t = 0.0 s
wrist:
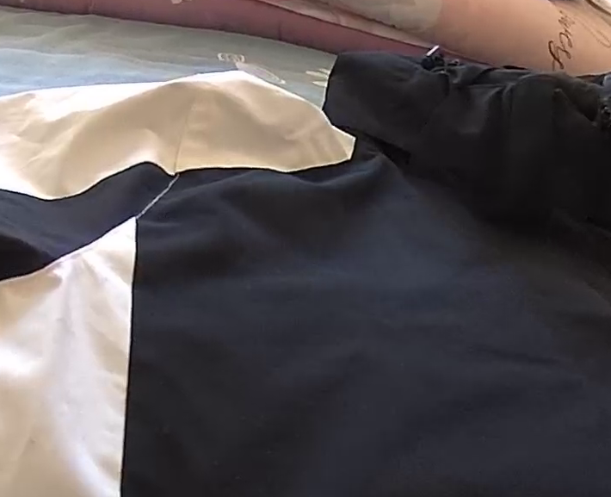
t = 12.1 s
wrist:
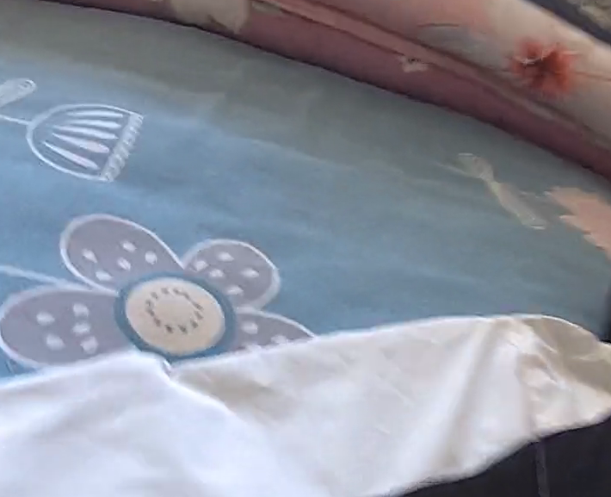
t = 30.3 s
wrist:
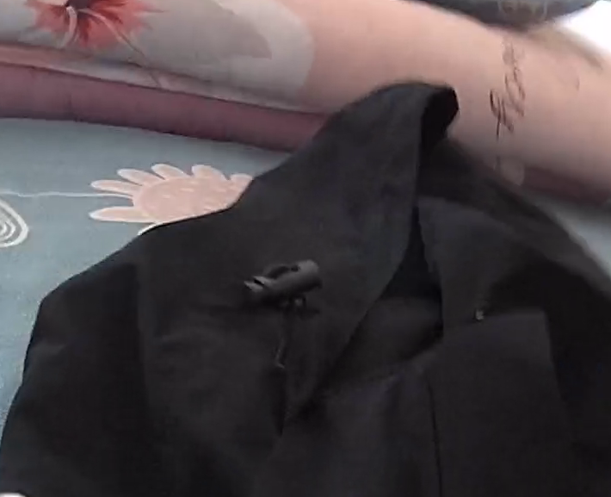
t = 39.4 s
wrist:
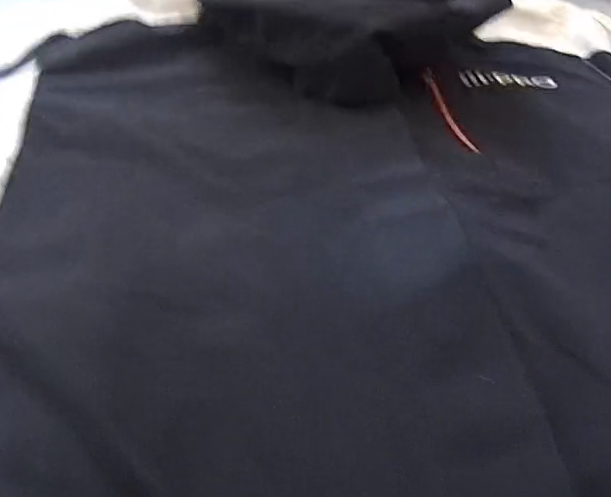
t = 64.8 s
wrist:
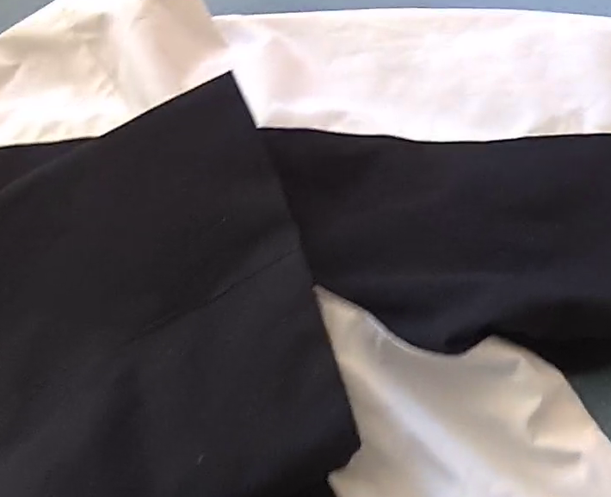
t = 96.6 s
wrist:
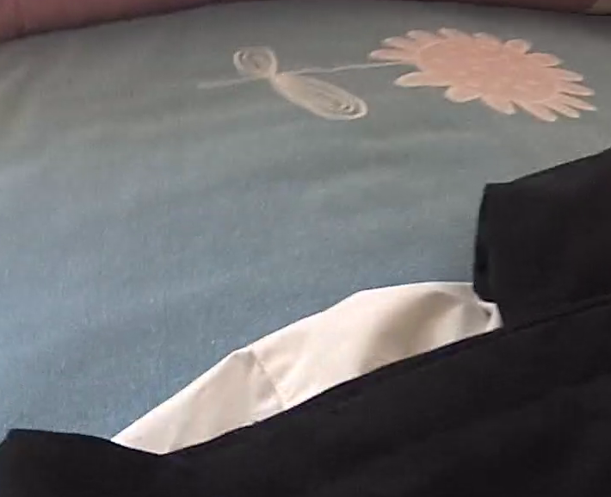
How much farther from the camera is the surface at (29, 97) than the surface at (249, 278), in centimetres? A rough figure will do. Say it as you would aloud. fourteen centimetres
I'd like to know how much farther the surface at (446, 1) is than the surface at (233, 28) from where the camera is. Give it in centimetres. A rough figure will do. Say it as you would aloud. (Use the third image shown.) seven centimetres
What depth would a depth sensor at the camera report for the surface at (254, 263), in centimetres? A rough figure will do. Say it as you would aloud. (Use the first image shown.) twenty-two centimetres
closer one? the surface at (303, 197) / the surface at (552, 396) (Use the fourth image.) the surface at (552, 396)
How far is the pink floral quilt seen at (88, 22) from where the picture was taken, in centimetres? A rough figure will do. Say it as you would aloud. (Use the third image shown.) forty-two centimetres
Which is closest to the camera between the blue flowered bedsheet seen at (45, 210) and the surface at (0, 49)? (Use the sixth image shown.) the blue flowered bedsheet seen at (45, 210)
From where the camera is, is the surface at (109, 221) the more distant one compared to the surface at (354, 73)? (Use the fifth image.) no
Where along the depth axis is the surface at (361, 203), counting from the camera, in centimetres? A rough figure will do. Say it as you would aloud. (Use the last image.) twenty-nine centimetres
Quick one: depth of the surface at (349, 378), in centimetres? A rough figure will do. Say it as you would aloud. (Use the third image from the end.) nineteen centimetres
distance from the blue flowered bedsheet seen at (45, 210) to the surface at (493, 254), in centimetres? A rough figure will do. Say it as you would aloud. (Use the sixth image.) twenty centimetres
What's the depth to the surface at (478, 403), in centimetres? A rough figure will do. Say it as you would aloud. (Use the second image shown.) thirty-two centimetres
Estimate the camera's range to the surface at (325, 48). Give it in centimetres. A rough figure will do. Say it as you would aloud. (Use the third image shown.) forty-six centimetres
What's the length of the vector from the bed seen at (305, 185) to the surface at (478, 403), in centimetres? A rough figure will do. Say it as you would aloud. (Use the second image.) twenty-two centimetres
